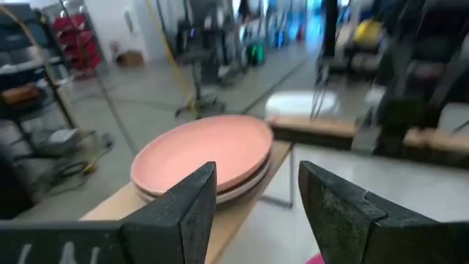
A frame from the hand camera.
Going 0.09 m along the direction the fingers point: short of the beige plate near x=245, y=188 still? yes
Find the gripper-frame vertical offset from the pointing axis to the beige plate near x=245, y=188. 0.098 m down
